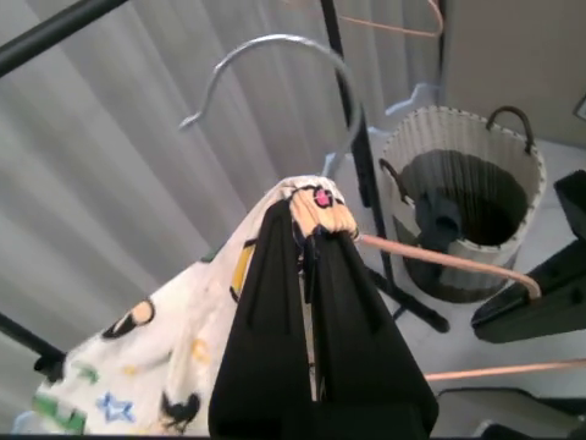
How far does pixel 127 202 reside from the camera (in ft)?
4.09

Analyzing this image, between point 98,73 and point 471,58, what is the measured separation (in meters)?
1.37

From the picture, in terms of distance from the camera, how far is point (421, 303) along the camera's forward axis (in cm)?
125.9

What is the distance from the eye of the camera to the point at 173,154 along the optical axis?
4.168ft

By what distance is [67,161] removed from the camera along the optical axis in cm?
105.8

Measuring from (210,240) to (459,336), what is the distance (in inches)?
36.20

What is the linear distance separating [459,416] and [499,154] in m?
0.66

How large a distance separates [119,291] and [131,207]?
12.91 inches

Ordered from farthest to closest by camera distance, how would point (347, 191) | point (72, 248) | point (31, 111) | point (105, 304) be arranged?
1. point (347, 191)
2. point (105, 304)
3. point (72, 248)
4. point (31, 111)

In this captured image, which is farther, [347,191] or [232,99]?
[347,191]

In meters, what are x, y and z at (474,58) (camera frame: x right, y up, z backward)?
(0.702, 0.628, -1.584)

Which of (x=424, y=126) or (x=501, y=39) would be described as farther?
(x=501, y=39)

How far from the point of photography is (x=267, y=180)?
158.1 cm

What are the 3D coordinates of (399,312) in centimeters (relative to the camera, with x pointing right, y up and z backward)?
(33.6, -29.3, -127.4)

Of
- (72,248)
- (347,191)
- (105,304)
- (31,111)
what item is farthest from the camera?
(347,191)

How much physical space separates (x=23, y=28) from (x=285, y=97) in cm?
83.0

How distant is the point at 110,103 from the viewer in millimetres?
1062

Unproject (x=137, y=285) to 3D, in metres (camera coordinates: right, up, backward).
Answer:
(-0.573, -0.242, -1.413)

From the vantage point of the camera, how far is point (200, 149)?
130.3 cm

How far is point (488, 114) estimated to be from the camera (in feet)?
5.50

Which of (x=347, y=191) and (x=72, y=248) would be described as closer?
(x=72, y=248)

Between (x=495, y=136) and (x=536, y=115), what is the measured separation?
65.0 cm

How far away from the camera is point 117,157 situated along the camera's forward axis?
1.15m
